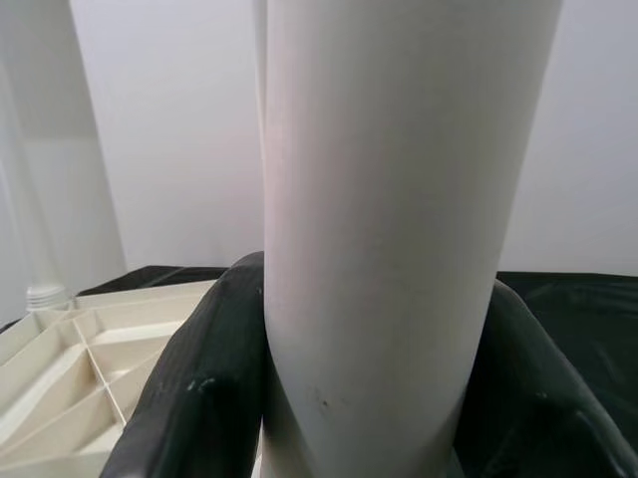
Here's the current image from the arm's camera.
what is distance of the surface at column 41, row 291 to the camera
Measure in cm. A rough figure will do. 51 cm
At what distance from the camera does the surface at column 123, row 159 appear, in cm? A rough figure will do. 83 cm
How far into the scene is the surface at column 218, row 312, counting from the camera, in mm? 63 mm
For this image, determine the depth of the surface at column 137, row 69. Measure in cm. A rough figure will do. 78 cm
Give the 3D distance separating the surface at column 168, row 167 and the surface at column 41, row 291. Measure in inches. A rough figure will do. 14 in
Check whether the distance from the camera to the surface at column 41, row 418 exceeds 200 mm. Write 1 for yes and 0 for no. 1
